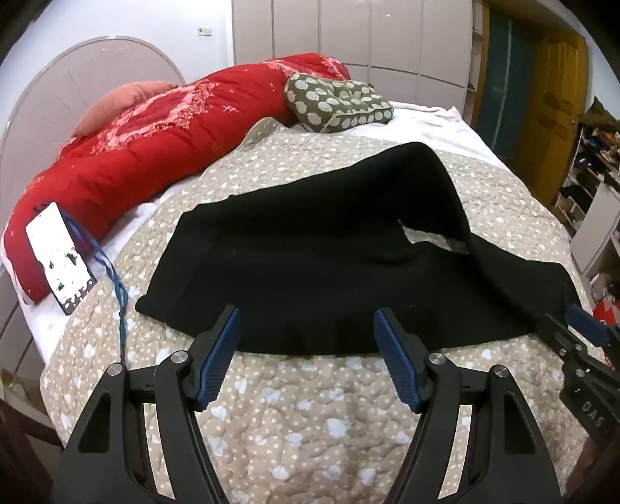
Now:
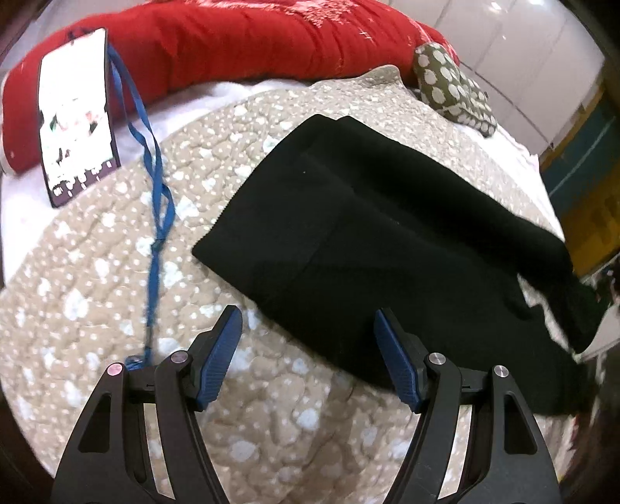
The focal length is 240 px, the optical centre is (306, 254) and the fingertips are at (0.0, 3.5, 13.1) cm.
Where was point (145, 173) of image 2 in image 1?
[110, 281]
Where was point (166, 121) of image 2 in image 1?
[115, 245]
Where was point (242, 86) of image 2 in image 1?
[152, 203]
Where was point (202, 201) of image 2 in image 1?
[140, 285]
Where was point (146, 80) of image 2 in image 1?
[93, 224]
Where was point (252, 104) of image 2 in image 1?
[156, 216]
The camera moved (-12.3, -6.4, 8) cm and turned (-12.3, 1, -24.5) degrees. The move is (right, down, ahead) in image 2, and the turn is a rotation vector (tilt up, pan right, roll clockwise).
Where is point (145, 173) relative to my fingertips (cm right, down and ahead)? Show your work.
In image 1: (110, 281)
Lens distortion: too large to triangulate
Depth ≈ 14.2 cm
Right of the camera ≈ -12.1 cm
Down from the camera ≈ -6.1 cm
From the fingertips = (right, down, depth) − fingertips = (-12.1, -6.1, 14.2) − (0.0, 3.5, 13.1) = (-12.1, -9.6, 1.1) cm
Between the fingers? no
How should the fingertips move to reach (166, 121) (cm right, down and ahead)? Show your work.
In image 1: (115, 245)
Lens distortion: too large to triangulate
Depth ≈ 19.1 cm
Right of the camera ≈ -14.7 cm
Down from the camera ≈ -13.9 cm
From the fingertips = (right, down, depth) − fingertips = (-14.7, -13.9, 19.1) − (0.0, 3.5, 13.1) = (-14.7, -17.4, 6.0) cm
Between the fingers? no
